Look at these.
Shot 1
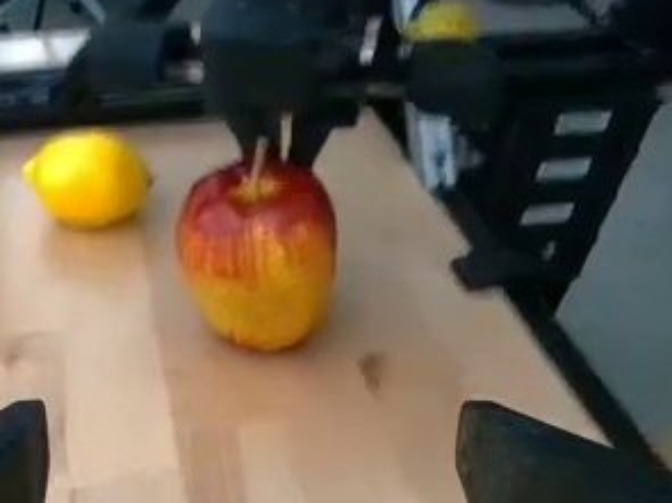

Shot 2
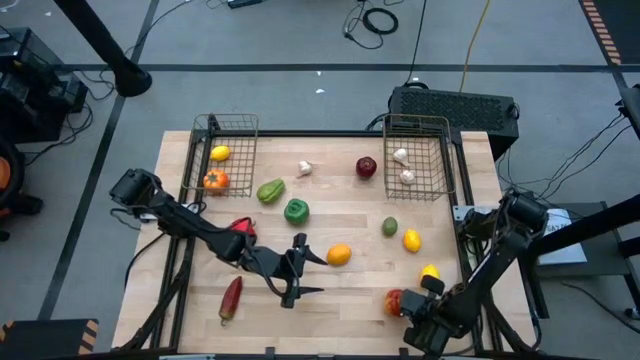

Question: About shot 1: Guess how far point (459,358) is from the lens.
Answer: 37.0 centimetres

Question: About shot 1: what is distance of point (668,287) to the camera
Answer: 171.6 centimetres

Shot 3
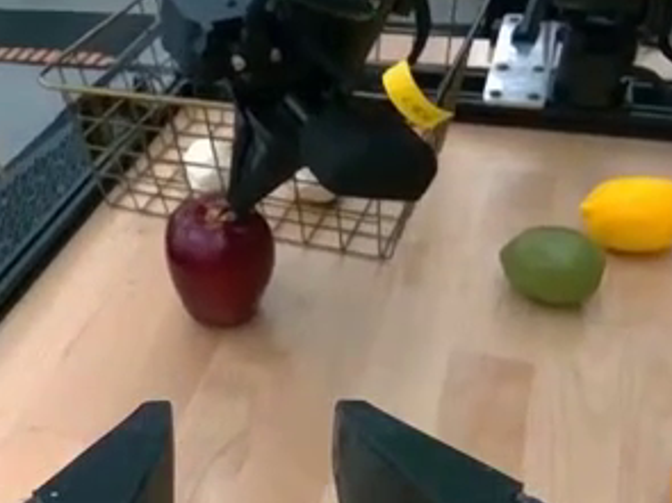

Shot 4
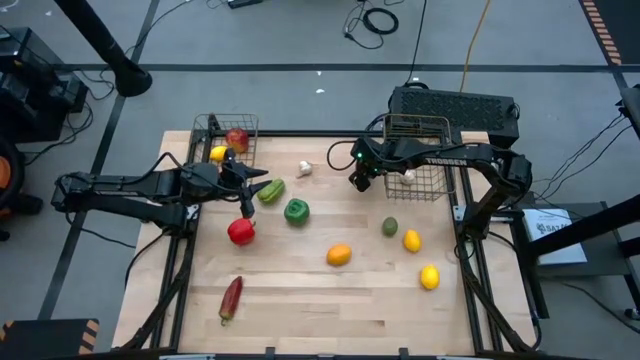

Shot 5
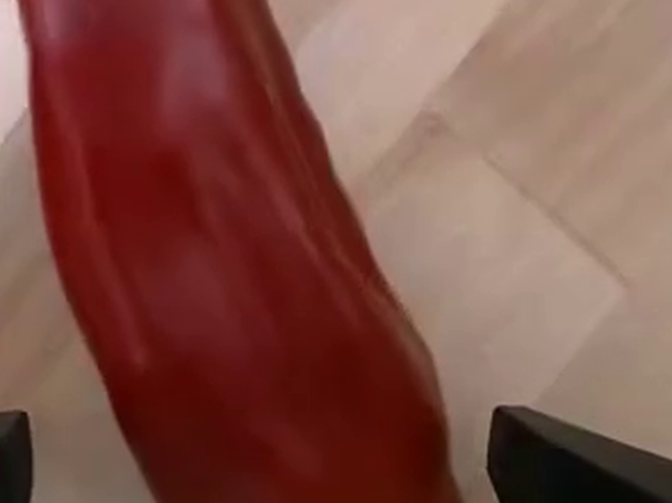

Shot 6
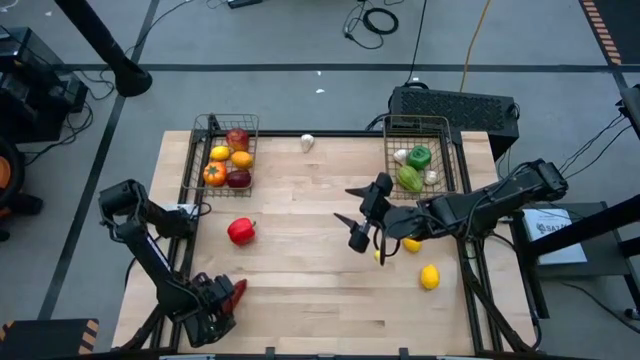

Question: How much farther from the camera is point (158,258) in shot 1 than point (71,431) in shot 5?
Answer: 29.4 centimetres

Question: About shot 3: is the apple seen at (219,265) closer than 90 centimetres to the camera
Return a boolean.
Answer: true

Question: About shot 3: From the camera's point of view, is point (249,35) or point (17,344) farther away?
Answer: point (17,344)

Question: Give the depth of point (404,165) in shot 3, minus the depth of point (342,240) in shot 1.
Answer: -7.4 centimetres

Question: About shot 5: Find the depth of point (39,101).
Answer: 8.6 centimetres

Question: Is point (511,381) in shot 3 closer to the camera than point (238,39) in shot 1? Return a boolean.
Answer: false

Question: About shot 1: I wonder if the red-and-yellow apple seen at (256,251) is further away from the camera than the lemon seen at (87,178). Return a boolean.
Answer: false

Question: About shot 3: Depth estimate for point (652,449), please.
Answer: 41.9 centimetres

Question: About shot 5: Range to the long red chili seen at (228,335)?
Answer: 8.9 centimetres

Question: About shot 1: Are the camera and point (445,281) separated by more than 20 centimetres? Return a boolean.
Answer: true

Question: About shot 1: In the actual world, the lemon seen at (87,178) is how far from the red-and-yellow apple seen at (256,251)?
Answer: 14.0 centimetres

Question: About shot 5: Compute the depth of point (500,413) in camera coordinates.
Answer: 10.9 centimetres

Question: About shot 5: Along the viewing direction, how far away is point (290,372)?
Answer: 9.1 centimetres

